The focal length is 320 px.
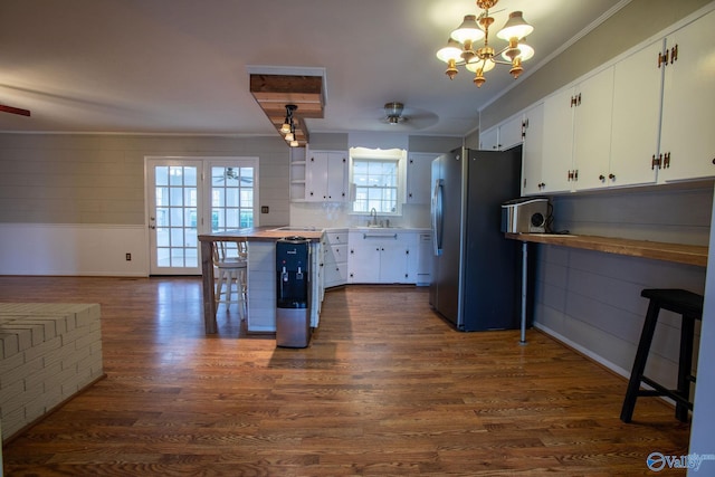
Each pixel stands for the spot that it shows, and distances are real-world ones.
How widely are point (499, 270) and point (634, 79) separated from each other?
1775 mm

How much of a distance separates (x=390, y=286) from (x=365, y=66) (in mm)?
3182

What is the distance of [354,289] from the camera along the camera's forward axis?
4.80 m

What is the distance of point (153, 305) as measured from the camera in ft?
12.6

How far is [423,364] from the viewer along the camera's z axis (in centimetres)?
242

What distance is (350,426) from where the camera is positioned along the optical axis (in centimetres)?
171

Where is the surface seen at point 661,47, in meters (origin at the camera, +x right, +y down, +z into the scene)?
(1.68, -1.05, 1.75)

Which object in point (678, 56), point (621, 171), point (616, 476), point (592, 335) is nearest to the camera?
point (616, 476)

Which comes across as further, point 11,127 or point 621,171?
point 11,127

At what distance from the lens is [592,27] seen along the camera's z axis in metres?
2.31

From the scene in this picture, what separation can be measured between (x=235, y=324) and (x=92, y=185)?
426cm

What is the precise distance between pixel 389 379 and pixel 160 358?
1.78 meters

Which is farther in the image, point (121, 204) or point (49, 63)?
point (121, 204)

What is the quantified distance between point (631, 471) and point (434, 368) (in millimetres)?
1151

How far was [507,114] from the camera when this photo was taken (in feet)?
11.2

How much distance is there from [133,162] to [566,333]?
658cm

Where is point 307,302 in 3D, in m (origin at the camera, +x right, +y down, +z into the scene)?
(-0.42, 0.54, 2.68)

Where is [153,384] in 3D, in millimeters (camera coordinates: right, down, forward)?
(-1341, 963, 2086)

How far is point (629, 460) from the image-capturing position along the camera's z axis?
1.50 meters

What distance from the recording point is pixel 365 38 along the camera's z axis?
2.48 m

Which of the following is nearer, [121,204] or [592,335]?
[592,335]

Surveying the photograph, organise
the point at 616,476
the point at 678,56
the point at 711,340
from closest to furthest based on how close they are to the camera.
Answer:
the point at 711,340 < the point at 616,476 < the point at 678,56

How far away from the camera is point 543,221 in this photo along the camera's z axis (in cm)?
278
